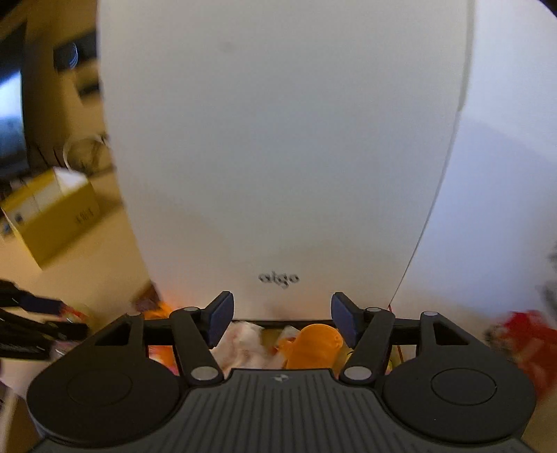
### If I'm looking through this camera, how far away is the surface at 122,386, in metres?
Depth: 0.048 m.

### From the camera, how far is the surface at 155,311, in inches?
Maybe 8.3 in.

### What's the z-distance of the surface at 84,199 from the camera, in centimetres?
Somewhere near 34.8 cm.

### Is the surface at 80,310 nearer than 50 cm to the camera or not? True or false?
true

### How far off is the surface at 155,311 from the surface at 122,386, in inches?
It comes to 6.9 in.

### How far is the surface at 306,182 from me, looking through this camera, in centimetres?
Somewhere near 15.6 cm.

